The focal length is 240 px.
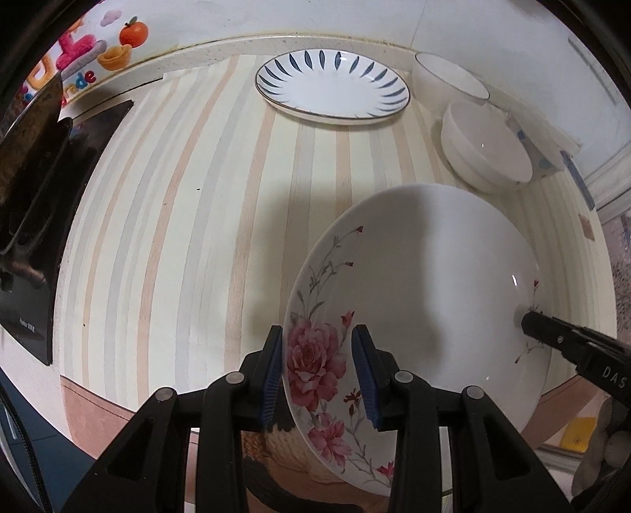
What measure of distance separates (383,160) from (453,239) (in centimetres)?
10.8

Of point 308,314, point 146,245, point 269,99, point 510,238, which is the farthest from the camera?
point 269,99

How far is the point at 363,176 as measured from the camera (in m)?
0.209

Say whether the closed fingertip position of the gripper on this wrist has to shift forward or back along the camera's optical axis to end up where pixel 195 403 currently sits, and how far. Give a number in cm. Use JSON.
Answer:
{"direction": "back", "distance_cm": 6.5}

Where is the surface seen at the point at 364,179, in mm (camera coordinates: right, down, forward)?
(43, -80, 208)

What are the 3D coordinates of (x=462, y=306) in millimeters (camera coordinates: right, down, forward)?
(111, 31, 160)

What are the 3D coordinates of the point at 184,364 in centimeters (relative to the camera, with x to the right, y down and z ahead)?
(-10.2, 7.5, 15.5)

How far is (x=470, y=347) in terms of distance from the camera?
15.5 centimetres

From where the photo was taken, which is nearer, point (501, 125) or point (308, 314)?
point (308, 314)

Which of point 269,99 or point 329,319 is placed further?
point 269,99

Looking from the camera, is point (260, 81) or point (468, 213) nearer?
point (468, 213)

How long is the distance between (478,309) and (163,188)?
30.2cm

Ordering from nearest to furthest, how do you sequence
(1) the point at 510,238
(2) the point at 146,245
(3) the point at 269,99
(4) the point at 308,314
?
(4) the point at 308,314 → (1) the point at 510,238 → (2) the point at 146,245 → (3) the point at 269,99

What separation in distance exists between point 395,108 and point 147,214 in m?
0.284

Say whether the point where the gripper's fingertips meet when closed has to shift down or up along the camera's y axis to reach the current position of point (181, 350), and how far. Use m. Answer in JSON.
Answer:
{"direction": "down", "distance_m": 0.030}

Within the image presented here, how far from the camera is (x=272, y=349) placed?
96 millimetres

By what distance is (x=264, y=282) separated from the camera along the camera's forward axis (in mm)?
177

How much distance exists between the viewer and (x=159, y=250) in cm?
17.7

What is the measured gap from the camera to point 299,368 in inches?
4.33

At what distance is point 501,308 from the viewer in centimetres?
15.2

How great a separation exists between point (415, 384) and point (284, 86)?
1.056 feet

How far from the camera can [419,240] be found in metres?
0.160

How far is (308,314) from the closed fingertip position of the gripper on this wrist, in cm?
1.6

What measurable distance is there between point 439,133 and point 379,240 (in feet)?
0.684

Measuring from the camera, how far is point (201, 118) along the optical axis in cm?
22.2

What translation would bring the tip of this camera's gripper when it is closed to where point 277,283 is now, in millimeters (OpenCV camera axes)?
(-29, -22, 47)
